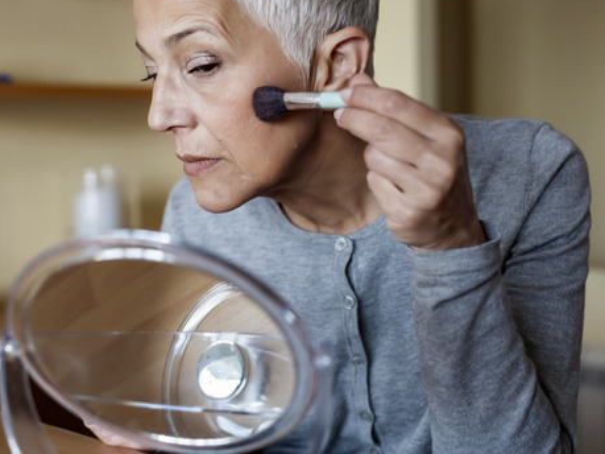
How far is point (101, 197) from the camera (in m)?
2.22
